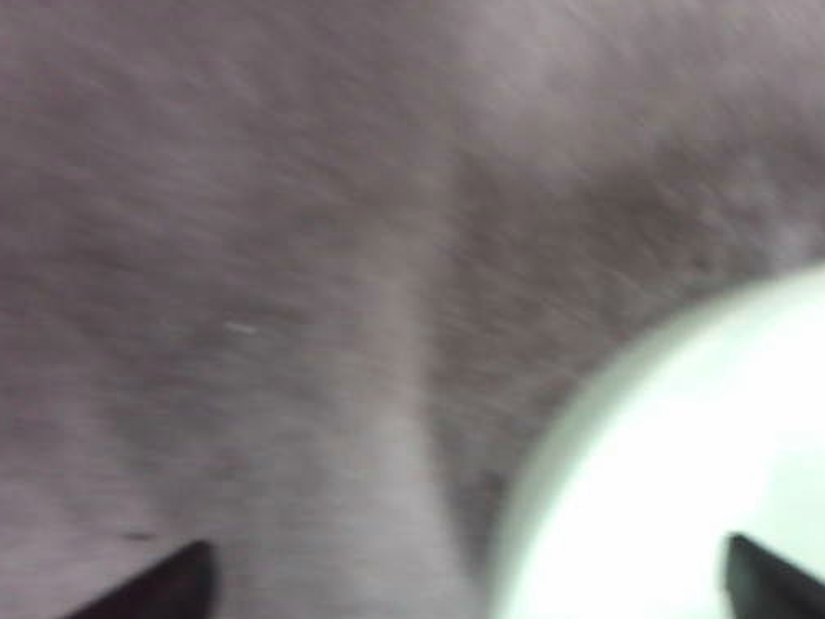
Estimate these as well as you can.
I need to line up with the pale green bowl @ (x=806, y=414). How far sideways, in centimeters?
Just about 7.5 cm to the right.
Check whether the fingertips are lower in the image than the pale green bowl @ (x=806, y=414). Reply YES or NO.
YES.
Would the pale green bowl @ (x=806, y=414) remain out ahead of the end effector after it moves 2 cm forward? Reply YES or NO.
YES
